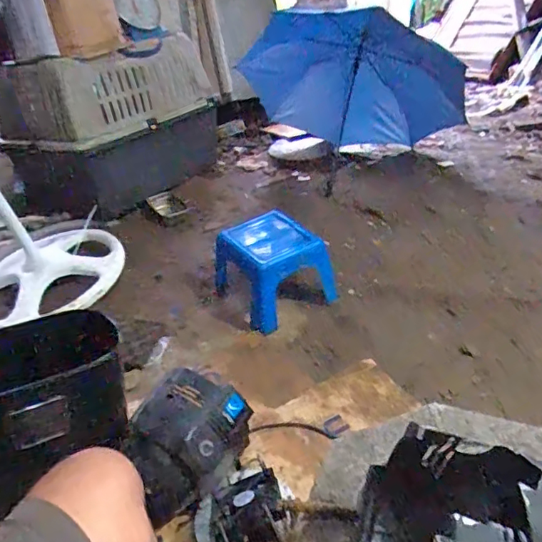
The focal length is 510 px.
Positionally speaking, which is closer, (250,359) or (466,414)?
(466,414)

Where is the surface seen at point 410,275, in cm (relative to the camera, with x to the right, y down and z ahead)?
(40.4, 1.3, 147.9)

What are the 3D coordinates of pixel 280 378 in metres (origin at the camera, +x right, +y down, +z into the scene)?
(0.025, 0.277, 1.316)

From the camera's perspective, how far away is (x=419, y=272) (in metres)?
1.473

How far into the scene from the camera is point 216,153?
2239 mm

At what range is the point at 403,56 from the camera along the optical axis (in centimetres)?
224.7

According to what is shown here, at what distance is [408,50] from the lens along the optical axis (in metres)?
2.238

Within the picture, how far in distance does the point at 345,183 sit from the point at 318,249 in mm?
771

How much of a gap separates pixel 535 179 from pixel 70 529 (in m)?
2.082

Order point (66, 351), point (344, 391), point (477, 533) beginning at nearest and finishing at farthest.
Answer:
point (477, 533) → point (66, 351) → point (344, 391)

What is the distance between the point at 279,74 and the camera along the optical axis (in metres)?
2.403

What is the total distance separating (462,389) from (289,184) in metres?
1.259

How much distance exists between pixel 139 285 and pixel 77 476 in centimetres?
103.0

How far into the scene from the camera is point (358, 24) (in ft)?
7.136

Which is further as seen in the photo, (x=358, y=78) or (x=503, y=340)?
(x=358, y=78)

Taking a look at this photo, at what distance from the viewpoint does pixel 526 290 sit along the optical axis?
5.288ft

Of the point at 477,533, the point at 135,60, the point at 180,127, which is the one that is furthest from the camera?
the point at 180,127

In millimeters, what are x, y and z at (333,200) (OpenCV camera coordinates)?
(257, -289, 2101)

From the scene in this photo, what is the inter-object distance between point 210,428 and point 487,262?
1.238 meters

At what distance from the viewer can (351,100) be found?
2.349m

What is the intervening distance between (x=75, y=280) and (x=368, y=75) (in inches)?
62.42

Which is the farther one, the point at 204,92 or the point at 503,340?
the point at 204,92

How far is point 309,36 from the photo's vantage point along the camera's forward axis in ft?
7.265
